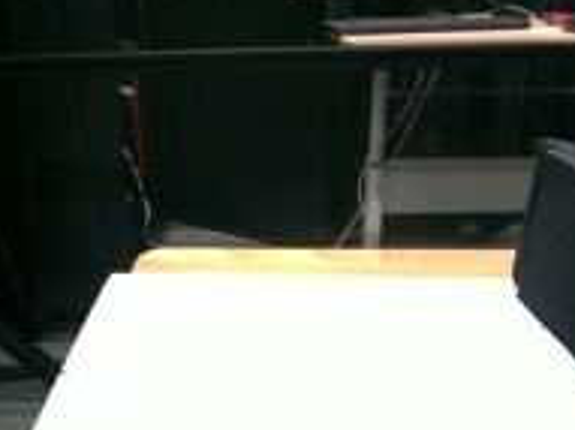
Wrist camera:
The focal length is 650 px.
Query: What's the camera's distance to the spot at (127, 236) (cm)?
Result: 165.4 centimetres.
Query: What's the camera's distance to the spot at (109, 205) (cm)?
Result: 160.9 centimetres.
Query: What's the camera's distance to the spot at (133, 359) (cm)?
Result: 34.8 centimetres.
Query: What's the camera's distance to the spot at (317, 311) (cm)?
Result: 41.2 centimetres.
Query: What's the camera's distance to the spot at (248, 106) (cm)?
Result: 211.4 centimetres.
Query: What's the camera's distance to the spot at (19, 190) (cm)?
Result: 136.9 centimetres.
